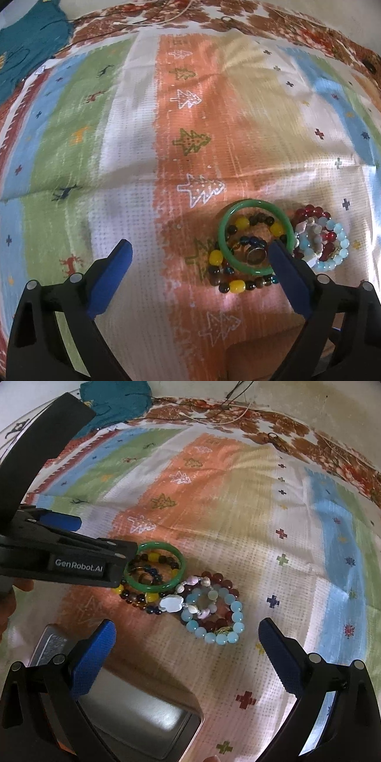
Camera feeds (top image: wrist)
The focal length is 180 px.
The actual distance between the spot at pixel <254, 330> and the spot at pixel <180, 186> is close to 15.8 cm.
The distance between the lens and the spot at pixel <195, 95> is 22.1 cm.
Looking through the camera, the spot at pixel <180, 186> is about 16.1 cm away.
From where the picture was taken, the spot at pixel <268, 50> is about 28.9 cm away.
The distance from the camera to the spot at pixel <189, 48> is 27.3 cm.
